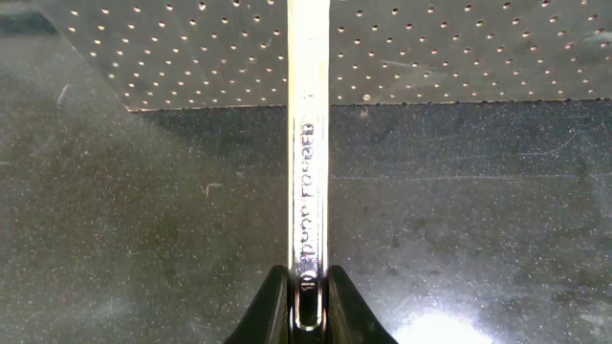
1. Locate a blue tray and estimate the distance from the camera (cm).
There isn't a blue tray in this view.
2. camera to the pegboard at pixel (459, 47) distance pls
25.3 centimetres
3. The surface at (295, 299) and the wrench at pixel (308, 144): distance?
4.2 centimetres
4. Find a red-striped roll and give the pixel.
No red-striped roll in view, so I can't say.
